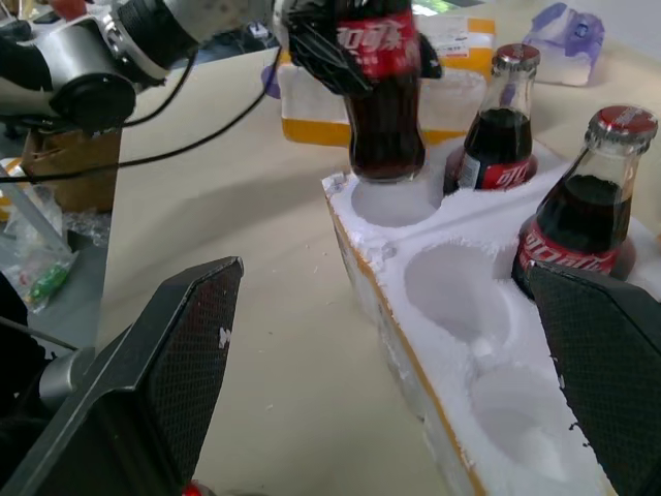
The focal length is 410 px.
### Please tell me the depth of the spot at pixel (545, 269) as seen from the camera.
3.7 in, roughly.

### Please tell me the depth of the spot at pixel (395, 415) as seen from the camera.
11.1 in, roughly.

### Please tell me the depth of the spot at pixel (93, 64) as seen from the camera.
12.6 in, roughly.

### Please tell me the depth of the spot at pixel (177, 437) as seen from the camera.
2.5 in, roughly.

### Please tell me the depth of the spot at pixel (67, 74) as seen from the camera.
12.5 in, roughly.

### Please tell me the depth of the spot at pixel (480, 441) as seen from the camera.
7.1 in, roughly.

